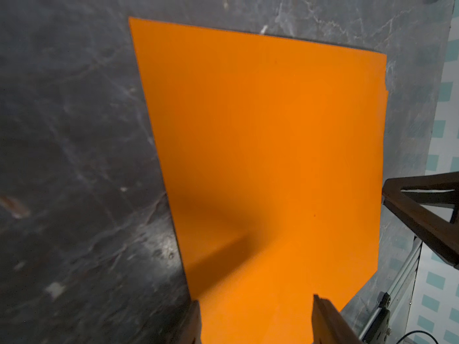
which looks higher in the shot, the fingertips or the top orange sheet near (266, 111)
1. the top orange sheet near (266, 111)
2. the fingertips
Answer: 1
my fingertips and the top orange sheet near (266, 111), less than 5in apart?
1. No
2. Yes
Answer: 2
